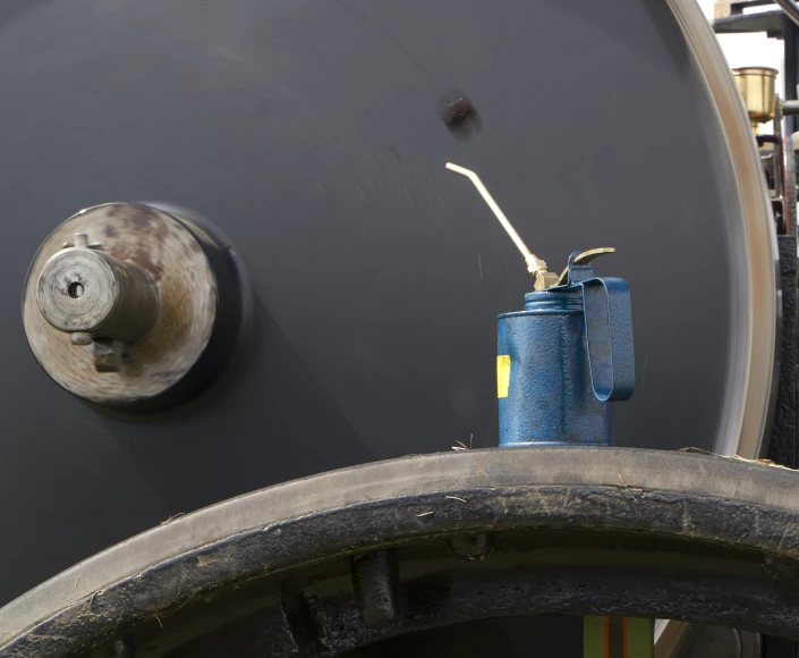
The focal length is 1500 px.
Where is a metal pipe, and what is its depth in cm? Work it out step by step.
Position in the image: (501, 217)
Opposite edges: (451, 162), (540, 269)
Size in the image = √((540 - 451)² + (269 - 162)²) = 139 px
Physical size ≈ 10.5 cm
Distance = focal length · physical size / size in the image = 1500 · 10.5 / 139 = 113.3 cm
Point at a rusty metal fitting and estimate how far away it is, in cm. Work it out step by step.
Position in the image: (129, 303)
Opposite edges: (23, 317), (238, 292)
Size in the image = √((238 - 23)² + (317 - 292)²) = 216 px
Physical size ≈ 17.3 cm
Distance = focal length · physical size / size in the image = 1500 · 17.3 / 216 = 120.1 cm
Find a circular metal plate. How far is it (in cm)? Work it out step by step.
Position in the image: (170, 321)
Opposite edges: (93, 401), (168, 214)
Size in the image = √((168 - 93)² + (401 - 214)²) = 201 px
Physical size ≈ 16.0 cm
Distance = focal length · physical size / size in the image = 1500 · 16.0 / 201 = 119.4 cm
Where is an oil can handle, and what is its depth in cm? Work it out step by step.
Position in the image: (609, 337)
Opposite edges: (603, 278), (615, 398)
Size in the image = √((615 - 603)² + (398 - 278)²) = 121 px
Physical size ≈ 8.4 cm
Distance = focal length · physical size / size in the image = 1500 · 8.4 / 121 = 104.1 cm
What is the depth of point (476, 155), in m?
1.20
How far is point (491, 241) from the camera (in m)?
1.20
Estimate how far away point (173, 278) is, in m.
1.20
